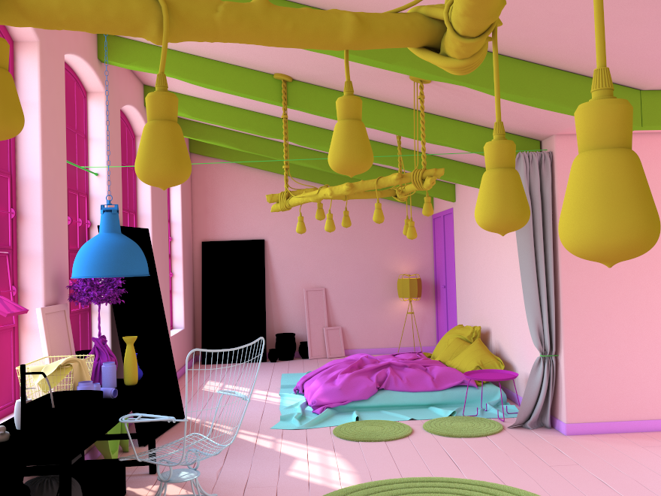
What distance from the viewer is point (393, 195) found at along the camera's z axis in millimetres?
7056

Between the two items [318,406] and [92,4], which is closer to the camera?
[92,4]

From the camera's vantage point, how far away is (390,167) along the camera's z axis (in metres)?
10.5

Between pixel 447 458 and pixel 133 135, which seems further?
pixel 133 135

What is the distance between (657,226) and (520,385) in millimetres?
7536

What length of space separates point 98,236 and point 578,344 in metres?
4.56

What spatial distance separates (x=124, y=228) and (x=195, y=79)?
5.77 ft

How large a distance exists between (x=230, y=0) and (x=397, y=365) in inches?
195

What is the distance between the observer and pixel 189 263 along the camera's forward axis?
39.1ft

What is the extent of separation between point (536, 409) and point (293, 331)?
6.33m

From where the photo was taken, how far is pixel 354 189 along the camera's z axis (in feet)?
19.3

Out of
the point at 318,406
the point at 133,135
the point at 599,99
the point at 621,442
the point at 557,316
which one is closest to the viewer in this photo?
the point at 599,99

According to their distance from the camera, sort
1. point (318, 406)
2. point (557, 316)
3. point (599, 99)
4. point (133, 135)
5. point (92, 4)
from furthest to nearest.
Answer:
point (133, 135) > point (318, 406) > point (557, 316) > point (92, 4) > point (599, 99)

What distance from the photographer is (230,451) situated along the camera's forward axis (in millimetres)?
6290

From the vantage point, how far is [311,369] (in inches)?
431

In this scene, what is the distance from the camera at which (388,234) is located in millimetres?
12481

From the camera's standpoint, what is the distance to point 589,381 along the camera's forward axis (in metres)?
6.48

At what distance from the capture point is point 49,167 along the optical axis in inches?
207

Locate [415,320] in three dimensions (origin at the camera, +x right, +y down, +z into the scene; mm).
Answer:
(1597, 1357, 12473)

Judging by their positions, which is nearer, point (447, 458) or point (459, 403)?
point (447, 458)

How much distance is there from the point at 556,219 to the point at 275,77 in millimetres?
3131

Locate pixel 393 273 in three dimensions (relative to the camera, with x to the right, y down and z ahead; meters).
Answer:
(1.17, 0.47, 12.47)

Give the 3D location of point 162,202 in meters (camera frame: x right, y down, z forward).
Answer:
(-2.43, -0.66, 9.67)
